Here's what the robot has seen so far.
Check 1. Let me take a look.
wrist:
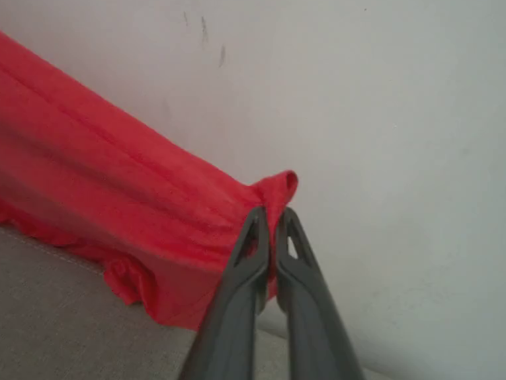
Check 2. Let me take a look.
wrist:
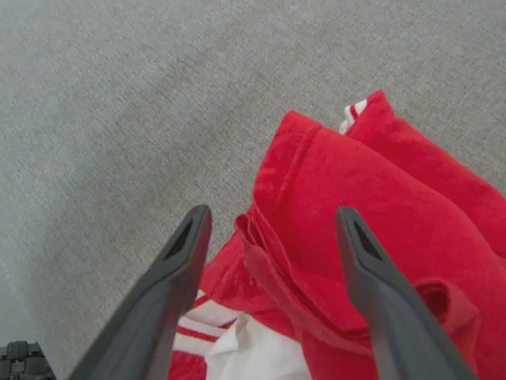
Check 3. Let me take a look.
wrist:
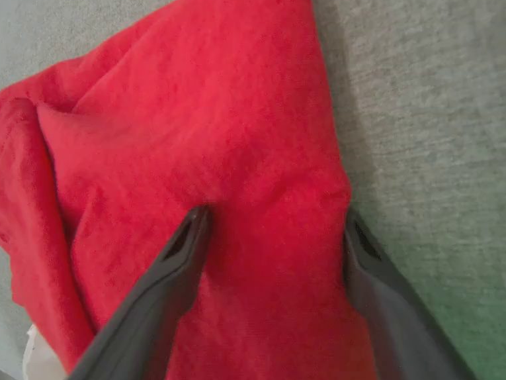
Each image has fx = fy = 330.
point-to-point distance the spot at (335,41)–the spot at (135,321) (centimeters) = 9
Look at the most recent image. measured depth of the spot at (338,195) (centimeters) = 9
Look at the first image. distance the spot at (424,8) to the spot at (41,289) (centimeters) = 35
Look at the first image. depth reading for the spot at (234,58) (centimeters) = 25
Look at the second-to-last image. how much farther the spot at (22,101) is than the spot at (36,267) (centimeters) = 6
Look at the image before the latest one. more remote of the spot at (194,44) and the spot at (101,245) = spot at (194,44)
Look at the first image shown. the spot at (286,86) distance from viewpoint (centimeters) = 25
